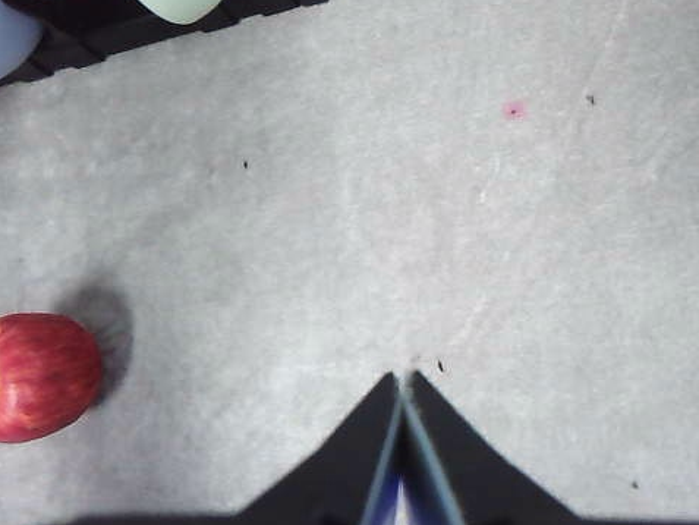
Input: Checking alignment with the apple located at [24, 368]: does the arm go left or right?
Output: left
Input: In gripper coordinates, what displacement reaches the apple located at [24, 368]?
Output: 20.5 cm left, 11.1 cm down and 19.7 cm forward
